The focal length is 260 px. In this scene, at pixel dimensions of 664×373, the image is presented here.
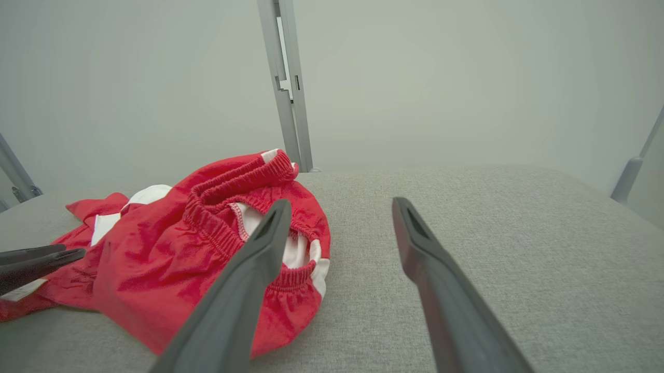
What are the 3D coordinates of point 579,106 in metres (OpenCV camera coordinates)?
(0.627, -0.206, 0.630)

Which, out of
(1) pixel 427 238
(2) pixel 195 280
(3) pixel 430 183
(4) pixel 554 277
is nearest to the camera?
(1) pixel 427 238

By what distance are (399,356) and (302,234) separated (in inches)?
4.52

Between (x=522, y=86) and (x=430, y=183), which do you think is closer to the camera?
(x=430, y=183)

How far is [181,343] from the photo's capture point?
0.06m

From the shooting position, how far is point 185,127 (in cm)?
74.5

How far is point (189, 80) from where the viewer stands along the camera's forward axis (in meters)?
0.68

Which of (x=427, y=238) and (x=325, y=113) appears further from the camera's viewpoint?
(x=325, y=113)

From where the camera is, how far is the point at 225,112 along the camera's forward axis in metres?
0.71

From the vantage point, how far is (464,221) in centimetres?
30.3

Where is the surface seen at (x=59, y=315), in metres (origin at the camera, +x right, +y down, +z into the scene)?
(-0.256, 0.121, 0.226)

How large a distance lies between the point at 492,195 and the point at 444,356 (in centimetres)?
35.0

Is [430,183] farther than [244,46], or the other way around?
[244,46]

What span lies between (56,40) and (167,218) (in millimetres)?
865

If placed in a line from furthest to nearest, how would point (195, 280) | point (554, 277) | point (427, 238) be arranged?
1. point (554, 277)
2. point (195, 280)
3. point (427, 238)

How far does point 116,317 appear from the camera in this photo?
0.19 metres

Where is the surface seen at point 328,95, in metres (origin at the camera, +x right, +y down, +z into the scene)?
(-0.010, -0.238, 0.667)

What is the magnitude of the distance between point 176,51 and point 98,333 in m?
0.67

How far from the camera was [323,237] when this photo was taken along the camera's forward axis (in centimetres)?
22.4

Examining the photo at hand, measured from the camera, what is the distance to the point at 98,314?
22.4 centimetres

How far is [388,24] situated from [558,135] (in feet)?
1.77

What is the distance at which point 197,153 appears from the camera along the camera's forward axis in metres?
0.78

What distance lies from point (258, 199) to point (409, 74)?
1.844 feet
